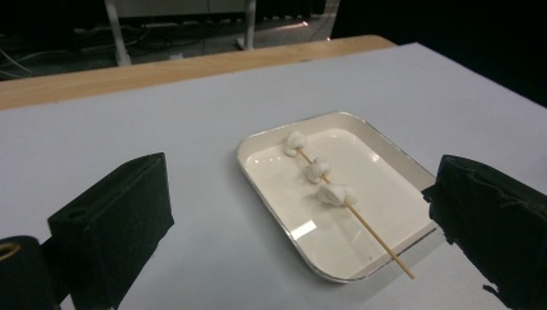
Depth estimate for the skewer, please. In cm, please. Just the number. Not visible? Then just say 'skip'.
Answer: 19.8
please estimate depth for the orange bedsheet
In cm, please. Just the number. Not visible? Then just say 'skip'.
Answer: skip
